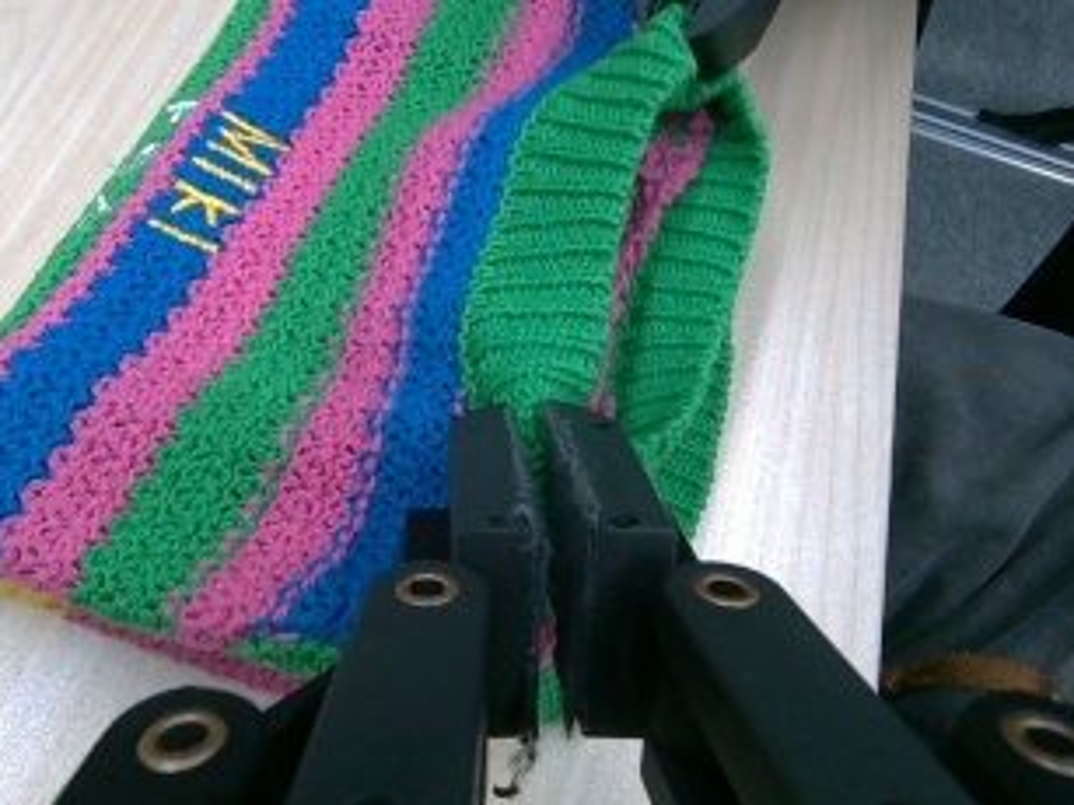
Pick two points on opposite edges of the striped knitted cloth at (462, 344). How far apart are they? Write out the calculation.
Real size ≈ 12.6 cm
Edges: (87, 207), (718, 438)
Apparent size = √((718 - 87)² + (438 - 207)²) = 672 px
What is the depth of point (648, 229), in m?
0.142
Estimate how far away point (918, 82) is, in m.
1.131
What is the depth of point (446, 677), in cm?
6.0
